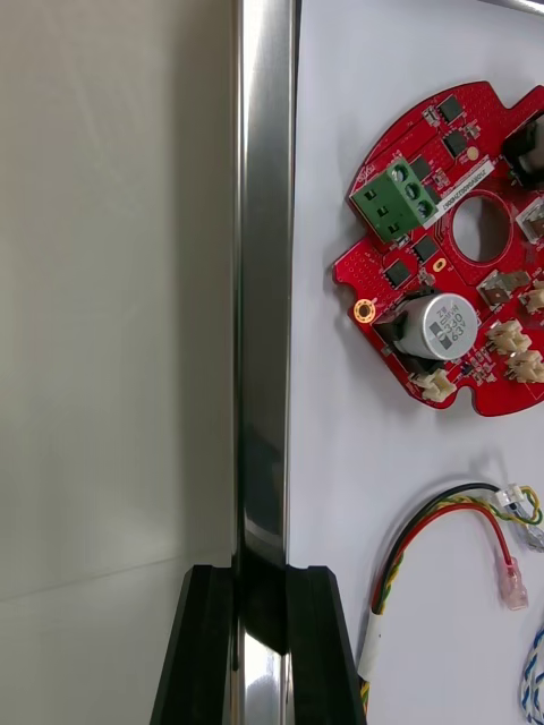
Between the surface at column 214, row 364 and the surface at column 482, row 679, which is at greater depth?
The surface at column 482, row 679
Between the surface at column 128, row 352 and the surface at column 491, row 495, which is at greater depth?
The surface at column 491, row 495
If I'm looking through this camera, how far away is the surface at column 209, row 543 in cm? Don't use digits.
Fourteen centimetres
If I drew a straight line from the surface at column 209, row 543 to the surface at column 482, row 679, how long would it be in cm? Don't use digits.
Fourteen centimetres
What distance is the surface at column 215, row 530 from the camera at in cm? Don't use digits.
Fourteen centimetres
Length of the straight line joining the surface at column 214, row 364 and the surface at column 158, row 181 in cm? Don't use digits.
Five centimetres
